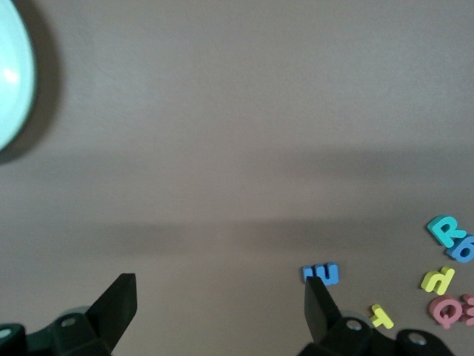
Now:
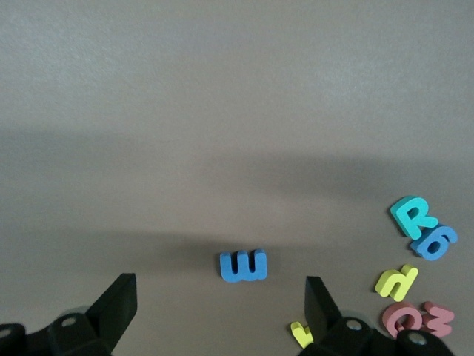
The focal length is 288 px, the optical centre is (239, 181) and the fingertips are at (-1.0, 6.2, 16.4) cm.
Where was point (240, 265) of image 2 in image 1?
[318, 274]
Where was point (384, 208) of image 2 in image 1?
[422, 226]
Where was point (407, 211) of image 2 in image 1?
[441, 227]
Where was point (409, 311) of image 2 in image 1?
[450, 302]
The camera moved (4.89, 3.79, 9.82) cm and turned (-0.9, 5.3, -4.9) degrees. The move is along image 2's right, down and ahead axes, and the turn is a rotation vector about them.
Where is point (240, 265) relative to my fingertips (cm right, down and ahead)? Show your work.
Same point in image 1: (318, 274)
Lens distortion: small
Corrected for the turn = (318, 274) rotated by (0.9, -5.3, 4.9) degrees = (282, 272)
Shift in x = 282 - 240 = 42 px
Pixels from centre = 282 - 239 = 43 px
Depth = (focal length * move right - pixels from centre * move ahead) / shift = (288 * 4.89 - 43 * 9.82) / 42 = (1408.32 - 422.26) / 42 = 986.06 / 42 = 23.5 cm
Right of the camera = (x - centre x) * depth / focal length = (240 - 239) * 23.5 / 288 = 0.1 cm
Down from the camera = (y - centre y) * depth / focal length = (265 - 181) * 23.5 / 288 = 6.9 cm
Offset = (right, down, depth) - fingertips = (0.1, 6.9, 23.5) - (-1.0, 6.2, 16.4) = (1.1, 0.7, 7.1) cm
Between the fingers? no
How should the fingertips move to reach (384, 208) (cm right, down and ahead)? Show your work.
Same point in image 1: (422, 226)
Lens distortion: small
Corrected for the turn = (422, 226) rotated by (0.9, -5.3, 4.9) degrees = (382, 233)
Shift in y = 233 - 208 = 25 px
Pixels from centre = 233 - 181 = 52 px
Depth = (focal length * move down - pixels from centre * move ahead) / shift = (288 * 3.79 - 52 * 9.82) / 25 = (1091.52 - 510.64) / 25 = 580.88 / 25 = 23.2 cm
Right of the camera = (x - centre x) * depth / focal length = (384 - 239) * 23.2 / 288 = 11.7 cm
Down from the camera = (y - centre y) * depth / focal length = (208 - 181) * 23.2 / 288 = 2.2 cm
Offset = (right, down, depth) - fingertips = (11.7, 2.2, 23.2) - (-1.0, 6.2, 16.4) = (12.7, -4.0, 6.8) cm
Between the fingers? no
